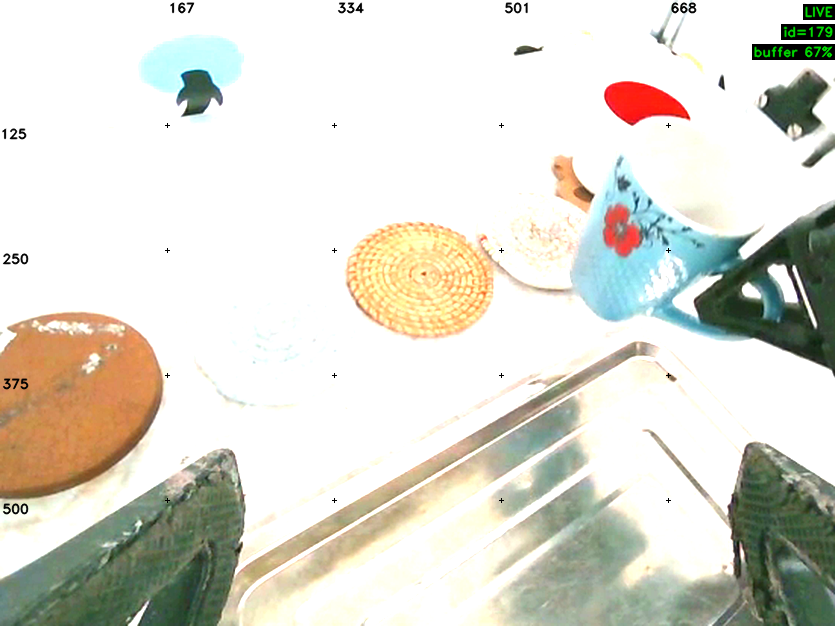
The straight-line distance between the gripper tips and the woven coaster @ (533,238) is 39.9 centimeters.
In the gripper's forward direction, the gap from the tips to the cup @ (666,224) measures 18.9 centimeters.
